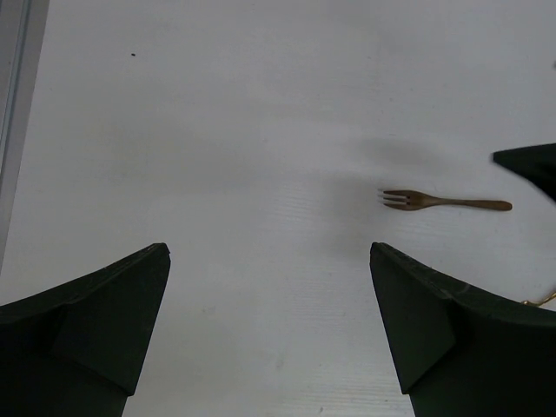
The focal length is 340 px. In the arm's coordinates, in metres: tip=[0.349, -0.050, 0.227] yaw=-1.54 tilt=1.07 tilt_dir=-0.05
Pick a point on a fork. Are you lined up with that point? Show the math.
Fork: pixel (406, 200)
Where the gripper would land, going straight down: (247, 263)
Gap right in the picture ~ 0.181 m
Gap up in the picture ~ 0.071 m
Picture right, in the arm's axes = (cos(yaw), sin(yaw)) = (cos(-1.54), sin(-1.54)) = (0.031, -1.000)
Picture up, in the arm's axes = (-sin(yaw), cos(yaw)) = (1.000, 0.031)
Move = gap right * picture right + gap up * picture up = 0.181 * (0.031, -1.000) + 0.071 * (1.000, 0.031) = (0.077, -0.179) m
New position = tip + move = (0.349, -0.050) + (0.077, -0.179) = (0.426, -0.229) m
Length of the move = sqrt(0.077**2 + (-0.179)**2) = 0.195 m
Lined up (within 0.02 m)? 0.195 >= 0.02, so no
